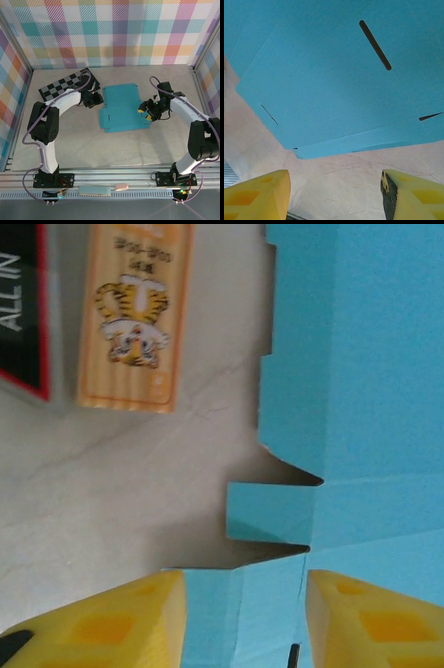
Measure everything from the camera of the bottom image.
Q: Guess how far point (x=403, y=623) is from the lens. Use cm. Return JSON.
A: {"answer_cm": 6.9}
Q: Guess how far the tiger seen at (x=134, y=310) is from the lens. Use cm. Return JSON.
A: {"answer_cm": 11.2}
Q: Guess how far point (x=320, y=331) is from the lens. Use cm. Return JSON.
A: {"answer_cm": 13.9}
